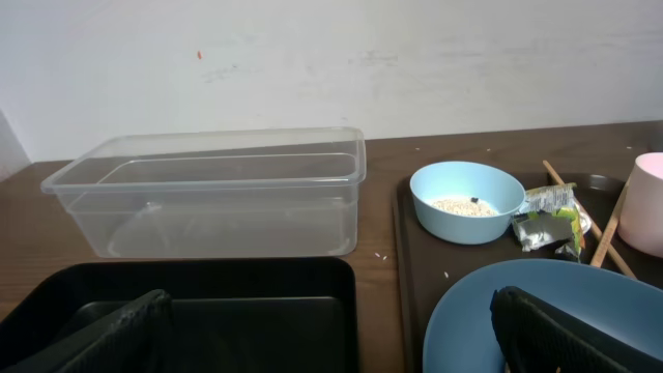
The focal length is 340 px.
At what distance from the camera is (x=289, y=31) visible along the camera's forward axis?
52.5cm

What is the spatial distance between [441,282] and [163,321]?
27.5 centimetres

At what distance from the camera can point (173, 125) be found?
1.960 feet

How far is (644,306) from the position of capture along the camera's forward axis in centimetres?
23.5

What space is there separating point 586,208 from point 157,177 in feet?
1.788

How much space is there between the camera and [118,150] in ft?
1.386

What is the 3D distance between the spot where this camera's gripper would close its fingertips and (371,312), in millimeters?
214

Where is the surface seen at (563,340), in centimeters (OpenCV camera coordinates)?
(4.7, 3.1, 6.8)

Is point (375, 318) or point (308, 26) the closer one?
point (375, 318)

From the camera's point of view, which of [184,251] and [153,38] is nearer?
[184,251]

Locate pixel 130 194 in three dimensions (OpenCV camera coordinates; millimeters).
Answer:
(-193, 7, 316)

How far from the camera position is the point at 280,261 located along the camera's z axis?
29.5 centimetres

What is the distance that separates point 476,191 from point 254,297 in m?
0.282

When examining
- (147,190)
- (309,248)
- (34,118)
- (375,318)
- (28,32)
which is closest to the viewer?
(375,318)

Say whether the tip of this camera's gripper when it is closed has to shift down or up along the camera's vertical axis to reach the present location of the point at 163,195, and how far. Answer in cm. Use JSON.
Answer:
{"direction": "up", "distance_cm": 2.6}

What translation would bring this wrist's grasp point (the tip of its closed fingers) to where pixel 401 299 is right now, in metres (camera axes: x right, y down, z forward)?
(0.062, 0.067, 0.205)

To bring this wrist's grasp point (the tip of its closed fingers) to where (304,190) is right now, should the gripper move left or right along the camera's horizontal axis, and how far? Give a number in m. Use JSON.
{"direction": "left", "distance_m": 0.026}

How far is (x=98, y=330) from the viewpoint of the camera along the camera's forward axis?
6.9 centimetres

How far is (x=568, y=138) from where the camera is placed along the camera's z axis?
0.581 meters

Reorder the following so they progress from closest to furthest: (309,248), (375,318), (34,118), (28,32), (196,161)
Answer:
(375,318) < (309,248) < (196,161) < (28,32) < (34,118)

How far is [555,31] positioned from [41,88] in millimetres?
849

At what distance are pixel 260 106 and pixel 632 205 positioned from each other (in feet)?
1.695

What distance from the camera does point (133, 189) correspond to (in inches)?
12.13

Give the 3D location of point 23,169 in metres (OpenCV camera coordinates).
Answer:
(-0.553, -0.031, 0.593)

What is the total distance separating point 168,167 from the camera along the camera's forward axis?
1.456 ft

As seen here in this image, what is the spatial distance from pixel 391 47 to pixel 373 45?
0.095 ft
